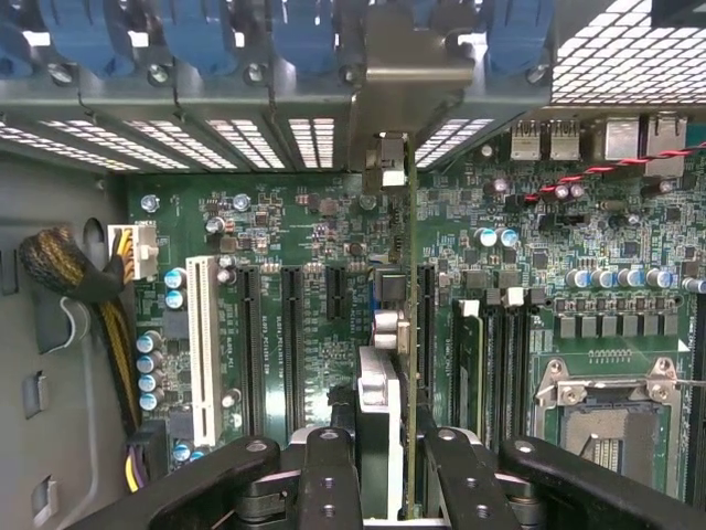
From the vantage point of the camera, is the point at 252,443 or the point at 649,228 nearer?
the point at 252,443

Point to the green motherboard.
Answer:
[276,215]

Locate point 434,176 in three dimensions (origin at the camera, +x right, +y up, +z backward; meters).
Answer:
(0.039, 0.044, -0.204)

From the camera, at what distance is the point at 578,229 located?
0.209 meters

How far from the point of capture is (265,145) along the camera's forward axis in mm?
138

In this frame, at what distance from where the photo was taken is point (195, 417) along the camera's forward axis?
0.639ft

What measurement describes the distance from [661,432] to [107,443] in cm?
26.8

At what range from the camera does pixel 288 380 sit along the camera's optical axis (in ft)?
0.682

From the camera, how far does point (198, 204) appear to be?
0.200 m

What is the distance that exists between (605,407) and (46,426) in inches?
9.55

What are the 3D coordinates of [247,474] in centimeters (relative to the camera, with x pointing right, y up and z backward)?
(-2.3, -4.4, -9.4)

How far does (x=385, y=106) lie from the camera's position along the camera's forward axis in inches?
4.05

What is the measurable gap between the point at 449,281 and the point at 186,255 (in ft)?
0.407

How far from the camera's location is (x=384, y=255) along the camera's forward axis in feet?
0.678

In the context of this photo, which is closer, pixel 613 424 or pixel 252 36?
pixel 252 36

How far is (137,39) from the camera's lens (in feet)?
0.286

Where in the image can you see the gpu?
[378, 398]

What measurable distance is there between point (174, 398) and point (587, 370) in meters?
0.203

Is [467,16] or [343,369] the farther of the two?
[343,369]
